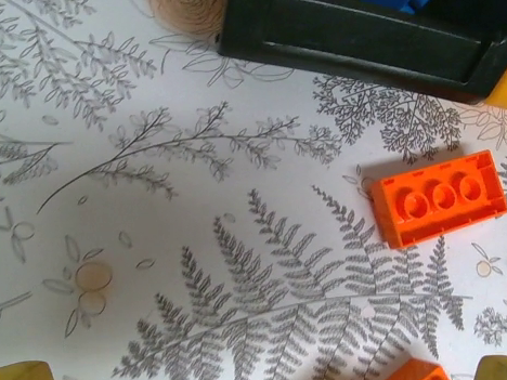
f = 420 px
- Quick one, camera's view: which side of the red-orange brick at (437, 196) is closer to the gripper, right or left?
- left
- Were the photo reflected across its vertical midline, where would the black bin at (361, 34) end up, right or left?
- left
